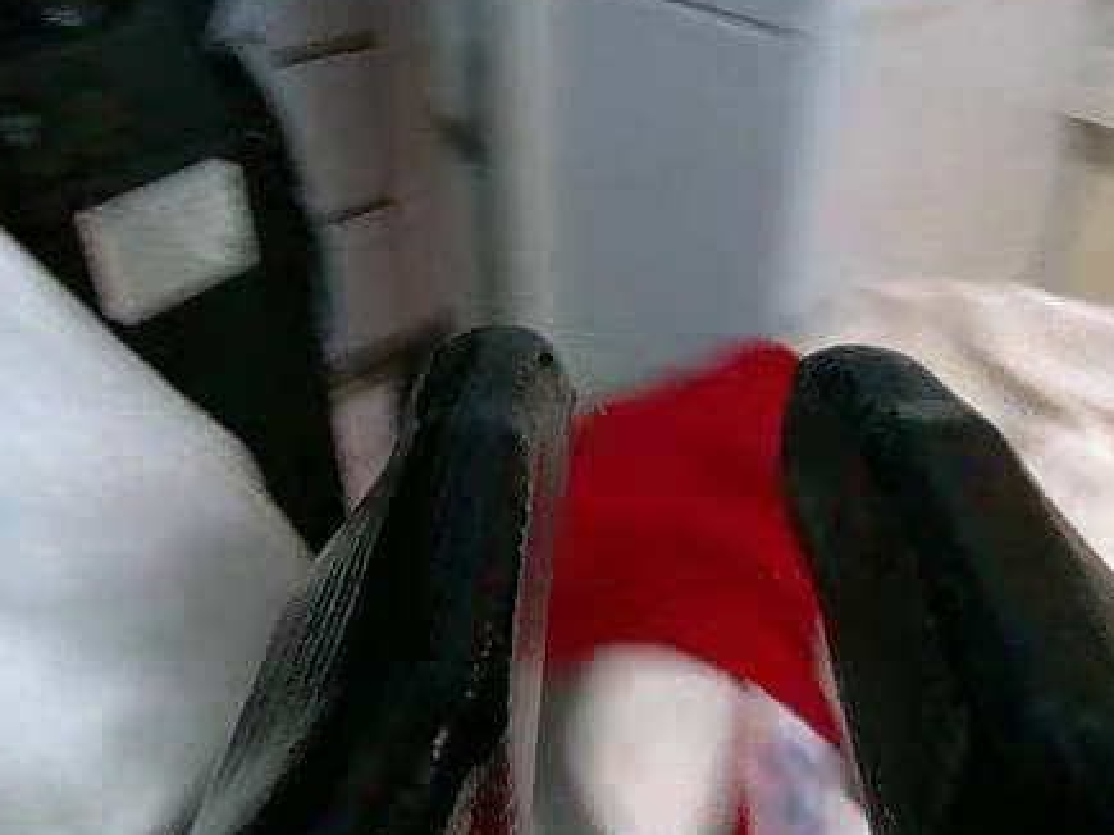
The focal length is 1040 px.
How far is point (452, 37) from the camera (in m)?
0.451
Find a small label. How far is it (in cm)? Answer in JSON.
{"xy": [170, 239], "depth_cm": 42.8}
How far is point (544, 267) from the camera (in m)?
0.485
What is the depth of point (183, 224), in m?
0.431
